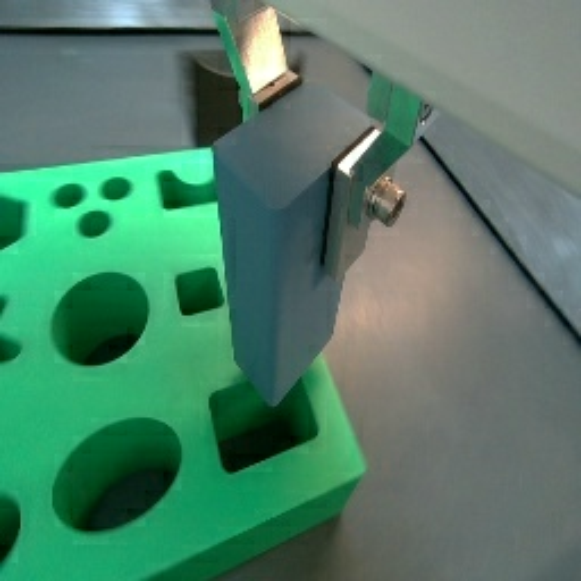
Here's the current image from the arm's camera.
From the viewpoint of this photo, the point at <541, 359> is 29.6 centimeters away.
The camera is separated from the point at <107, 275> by 22.1 centimeters.
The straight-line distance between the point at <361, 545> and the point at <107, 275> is 19.6 centimeters.
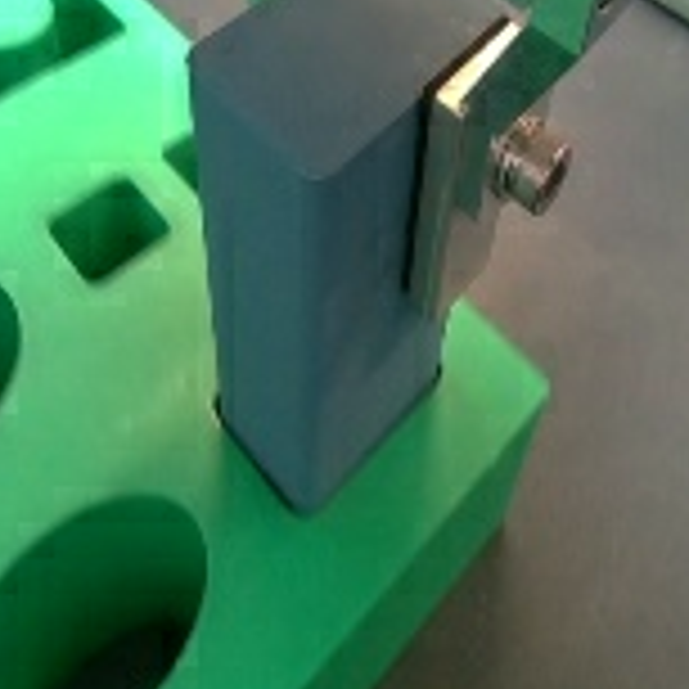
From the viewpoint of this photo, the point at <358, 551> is 15.1 centimeters away.
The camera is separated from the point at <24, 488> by 15.2 centimeters.
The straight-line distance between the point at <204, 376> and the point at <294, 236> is 6.8 centimeters.
